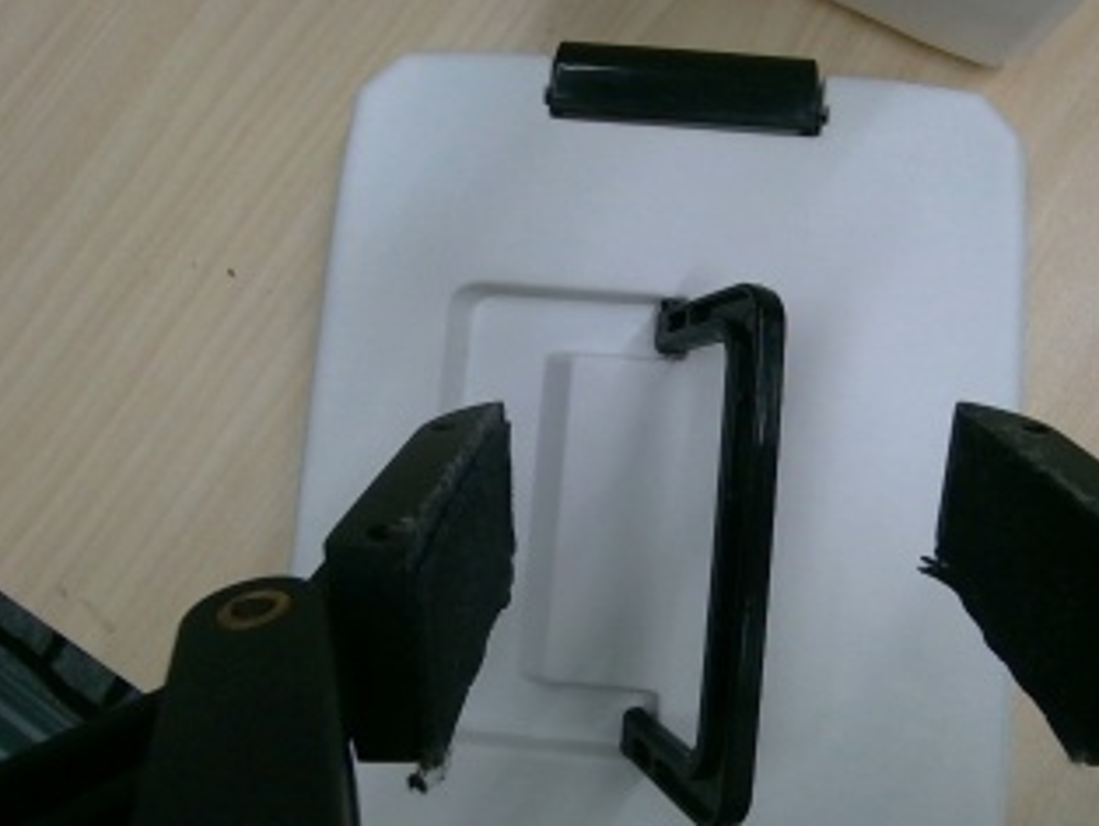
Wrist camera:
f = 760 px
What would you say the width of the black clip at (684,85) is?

0.019 metres

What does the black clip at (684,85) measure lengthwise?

0.069 metres

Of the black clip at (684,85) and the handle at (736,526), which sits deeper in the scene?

the black clip

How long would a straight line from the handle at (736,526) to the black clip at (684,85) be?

0.114 metres

